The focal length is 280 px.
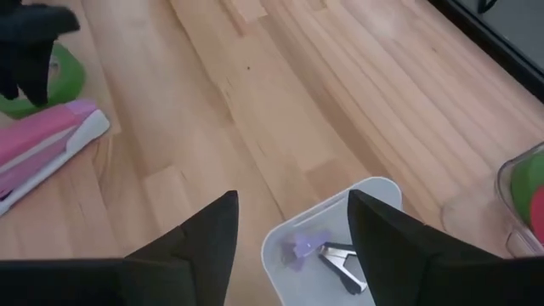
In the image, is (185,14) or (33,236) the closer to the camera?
(33,236)

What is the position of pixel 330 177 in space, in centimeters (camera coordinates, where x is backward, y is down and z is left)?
(-33.7, 2.7, -7.3)

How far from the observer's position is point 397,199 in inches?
9.90

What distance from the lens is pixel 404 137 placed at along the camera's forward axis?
1.176 ft

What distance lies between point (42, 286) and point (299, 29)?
46.6 cm

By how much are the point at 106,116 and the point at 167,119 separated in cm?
8.6

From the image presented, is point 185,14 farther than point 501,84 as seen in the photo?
Yes

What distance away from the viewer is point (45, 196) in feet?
1.093

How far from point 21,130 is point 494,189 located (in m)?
0.544

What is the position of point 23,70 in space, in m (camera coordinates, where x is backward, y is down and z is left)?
(-0.268, -0.082, 0.241)

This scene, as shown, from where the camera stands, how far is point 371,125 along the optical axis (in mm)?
366

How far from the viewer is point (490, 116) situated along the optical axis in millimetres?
370

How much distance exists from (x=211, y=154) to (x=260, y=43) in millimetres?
198

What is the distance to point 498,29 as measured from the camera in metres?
0.415

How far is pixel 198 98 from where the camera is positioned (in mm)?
388

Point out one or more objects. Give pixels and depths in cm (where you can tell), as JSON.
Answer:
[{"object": "small white tray", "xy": [381, 192]}, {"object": "stapler remover", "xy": [336, 256], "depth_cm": 28.8}]

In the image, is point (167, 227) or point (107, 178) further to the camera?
point (107, 178)

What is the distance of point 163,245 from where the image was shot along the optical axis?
0.063 metres
